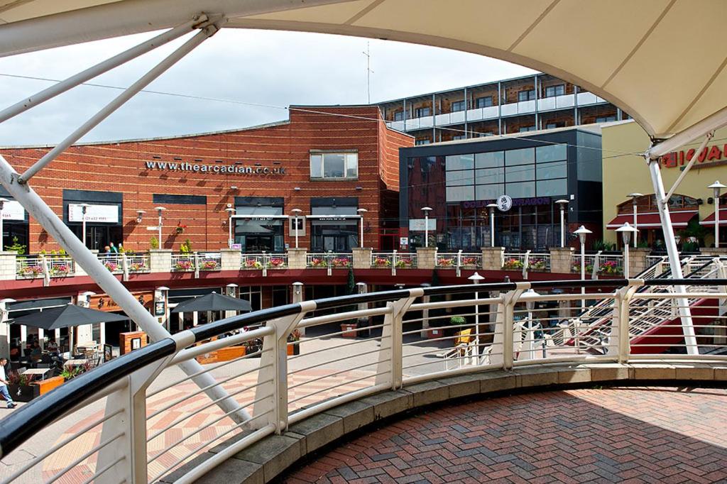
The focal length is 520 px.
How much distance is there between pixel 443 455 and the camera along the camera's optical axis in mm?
3459

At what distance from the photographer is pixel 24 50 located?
3502 millimetres

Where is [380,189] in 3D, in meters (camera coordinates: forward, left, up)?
(35.44, -1.18, 3.60)

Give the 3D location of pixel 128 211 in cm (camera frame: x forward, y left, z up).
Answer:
(3053, 1378, 181)

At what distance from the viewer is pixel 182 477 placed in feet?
8.18

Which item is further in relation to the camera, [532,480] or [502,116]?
[502,116]

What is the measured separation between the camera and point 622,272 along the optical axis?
2031 cm

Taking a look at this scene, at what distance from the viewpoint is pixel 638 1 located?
5.15 m

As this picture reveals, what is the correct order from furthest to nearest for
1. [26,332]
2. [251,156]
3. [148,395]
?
[251,156] → [26,332] → [148,395]

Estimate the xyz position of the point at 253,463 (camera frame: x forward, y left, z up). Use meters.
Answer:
(2.84, 0.60, -1.21)

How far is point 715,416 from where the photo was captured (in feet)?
13.8

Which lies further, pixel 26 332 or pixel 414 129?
pixel 414 129

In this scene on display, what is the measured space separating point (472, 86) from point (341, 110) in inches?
588

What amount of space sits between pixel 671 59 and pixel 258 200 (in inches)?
1160

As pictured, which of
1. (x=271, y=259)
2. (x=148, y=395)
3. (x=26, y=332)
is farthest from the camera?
(x=271, y=259)

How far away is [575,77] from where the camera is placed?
670 centimetres

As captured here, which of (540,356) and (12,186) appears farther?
(540,356)

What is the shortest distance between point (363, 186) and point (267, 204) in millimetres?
6493

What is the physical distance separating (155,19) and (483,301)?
331 centimetres

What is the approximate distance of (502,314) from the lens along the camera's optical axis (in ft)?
16.1

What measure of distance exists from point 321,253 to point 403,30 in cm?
2422

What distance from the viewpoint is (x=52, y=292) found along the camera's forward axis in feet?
75.4

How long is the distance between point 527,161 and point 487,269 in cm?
964
